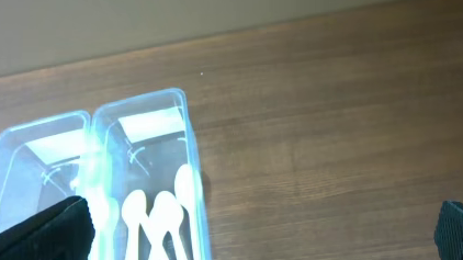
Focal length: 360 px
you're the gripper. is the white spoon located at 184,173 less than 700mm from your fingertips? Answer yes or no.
yes

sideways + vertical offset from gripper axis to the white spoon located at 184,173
116mm to the left, then 259mm down

